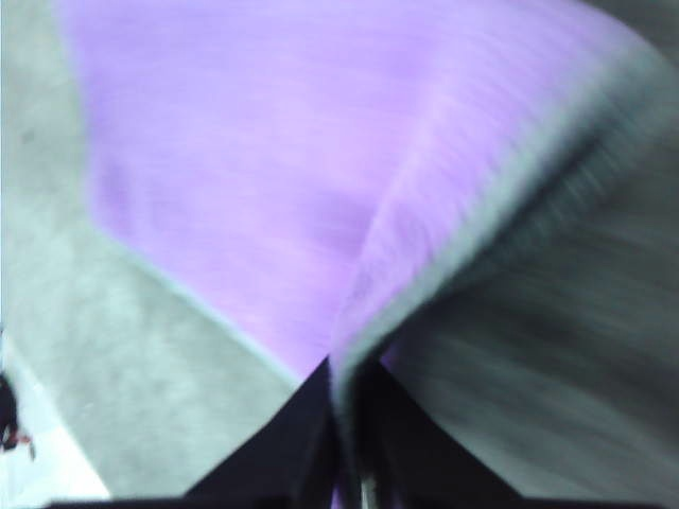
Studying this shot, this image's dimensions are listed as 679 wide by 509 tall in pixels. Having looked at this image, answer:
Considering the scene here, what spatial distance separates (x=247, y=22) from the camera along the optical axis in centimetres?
14.9

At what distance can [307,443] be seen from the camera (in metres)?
0.080

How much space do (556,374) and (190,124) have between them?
145 millimetres

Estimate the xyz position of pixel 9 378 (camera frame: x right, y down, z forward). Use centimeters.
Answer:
(-31.4, 11.6, 44.5)

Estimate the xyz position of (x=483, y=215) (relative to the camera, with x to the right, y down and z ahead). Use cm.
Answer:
(3.0, -0.8, 10.6)

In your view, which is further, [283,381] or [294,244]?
[283,381]

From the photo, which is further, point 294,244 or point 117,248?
point 117,248

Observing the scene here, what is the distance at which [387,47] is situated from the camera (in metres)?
0.119

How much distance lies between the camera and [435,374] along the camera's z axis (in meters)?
0.124

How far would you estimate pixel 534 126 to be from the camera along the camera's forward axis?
9.8cm

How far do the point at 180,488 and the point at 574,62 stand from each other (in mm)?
235

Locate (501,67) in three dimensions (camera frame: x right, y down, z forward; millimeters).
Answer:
(32, -39, 102)

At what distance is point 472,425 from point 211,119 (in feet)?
0.421

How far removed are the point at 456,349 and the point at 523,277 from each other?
2.6 cm

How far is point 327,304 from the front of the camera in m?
0.141

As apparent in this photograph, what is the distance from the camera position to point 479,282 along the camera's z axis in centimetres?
11.3

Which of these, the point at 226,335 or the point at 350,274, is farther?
the point at 226,335

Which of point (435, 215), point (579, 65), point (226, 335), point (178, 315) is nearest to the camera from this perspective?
point (579, 65)

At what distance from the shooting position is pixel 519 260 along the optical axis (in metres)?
0.106

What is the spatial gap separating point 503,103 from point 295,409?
0.076 metres

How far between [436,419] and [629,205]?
0.227 feet

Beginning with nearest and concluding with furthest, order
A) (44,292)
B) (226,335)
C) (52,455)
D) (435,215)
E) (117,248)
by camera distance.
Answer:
(435,215) → (226,335) → (117,248) → (44,292) → (52,455)

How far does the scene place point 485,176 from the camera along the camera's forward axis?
10.5 centimetres
